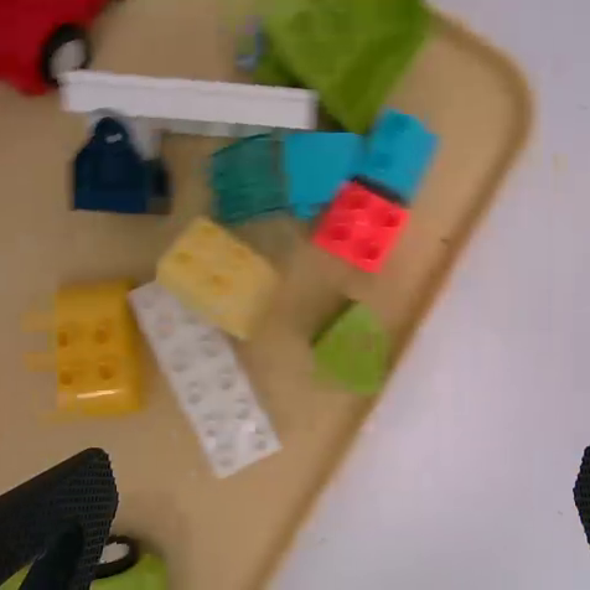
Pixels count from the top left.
The width across the white brick @ 207,381 works out to 3.4 cm.
The estimate for the length of the white brick @ 207,381 is 9.7 cm.
The depth of the pale yellow block is 21.3 cm.
Edge to edge, the red brick @ 360,224 spans 3.3 cm.
The pale yellow block has a width of 5.1 cm.
The real-world distance between the red brick @ 360,224 and the white brick @ 207,381 is approximately 10.1 cm.
